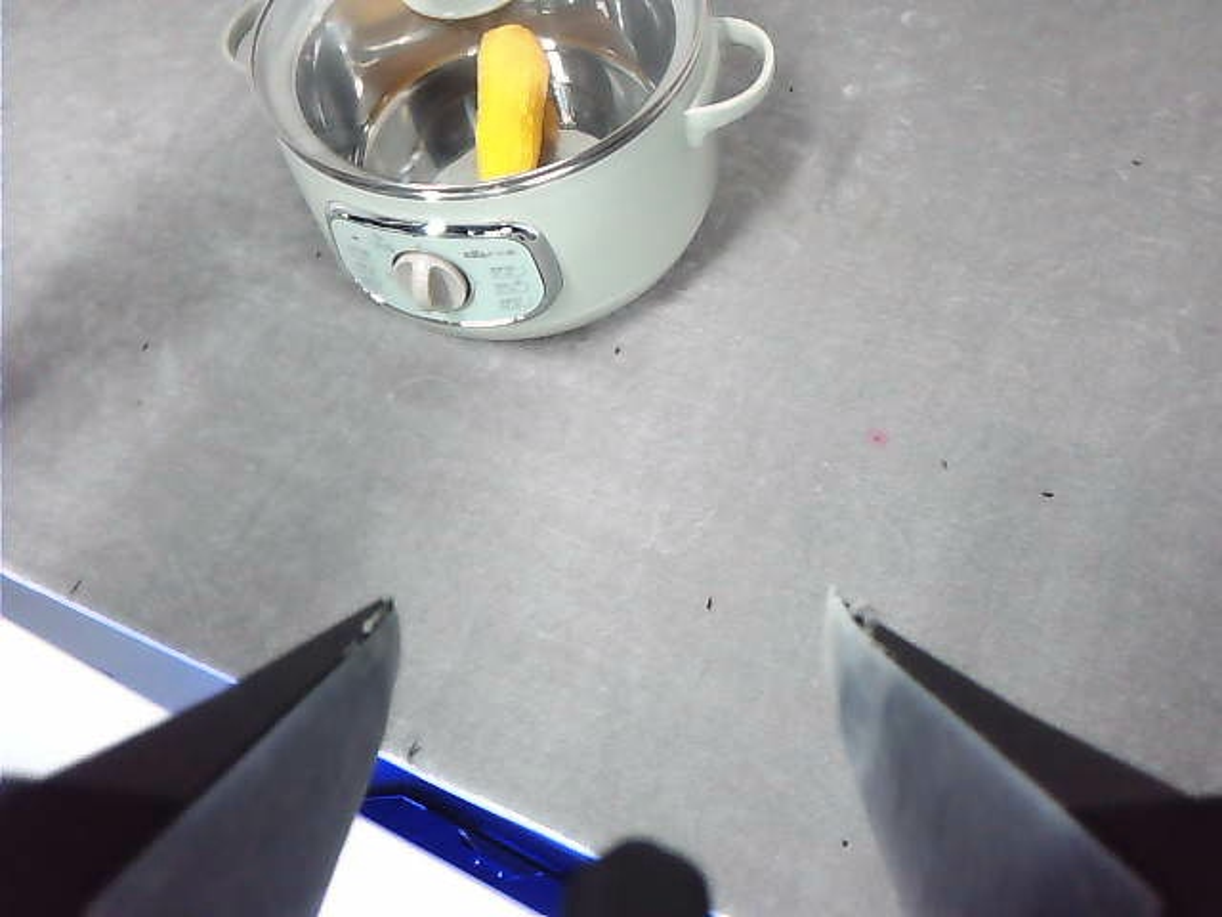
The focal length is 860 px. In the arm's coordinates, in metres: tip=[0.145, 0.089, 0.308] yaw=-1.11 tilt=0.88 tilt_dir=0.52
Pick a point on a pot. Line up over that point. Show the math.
Pot: at (499, 213)
Going straight down, the gripper lands at: (667, 830)
Offset right in the picture: about -0.072 m
Offset up in the picture: about 0.257 m
Picture right, in the arm's axes = (cos(yaw), sin(yaw)) = (cos(-1.11), sin(-1.11)) = (0.445, -0.896)
Picture up, in the arm's axes = (-sin(yaw), cos(yaw)) = (0.896, 0.445)
Move = offset right * picture right + offset up * picture up = -0.072 * (0.445, -0.896) + 0.257 * (0.896, 0.445) = (0.198, 0.179) m
Goal = tip + move = (0.145, 0.089) + (0.198, 0.179) = (0.343, 0.268) m
Length of the move = sqrt(0.198^2 + 0.179^2) = 0.267 m
Already lined up (within 0.02 m)? 0.267 >= 0.02, so no
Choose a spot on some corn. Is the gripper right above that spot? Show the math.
Corn: at (510, 98)
Going straight down, the gripper lands at: (667, 830)
Offset right in the picture: about -0.081 m
Offset up in the picture: about 0.377 m
Picture right, in the arm's axes = (cos(yaw), sin(yaw)) = (cos(-1.11), sin(-1.11)) = (0.445, -0.896)
Picture up, in the arm's axes = (-sin(yaw), cos(yaw)) = (0.896, 0.445)
Move = offset right * picture right + offset up * picture up = -0.081 * (0.445, -0.896) + 0.377 * (0.896, 0.445) = (0.302, 0.240) m
Goal = tip + move = (0.145, 0.089) + (0.302, 0.240) = (0.447, 0.329) m
Length of the move = sqrt(0.302^2 + 0.240^2) = 0.386 m
Lined up (within 0.02 m)? 0.386 >= 0.02, so no
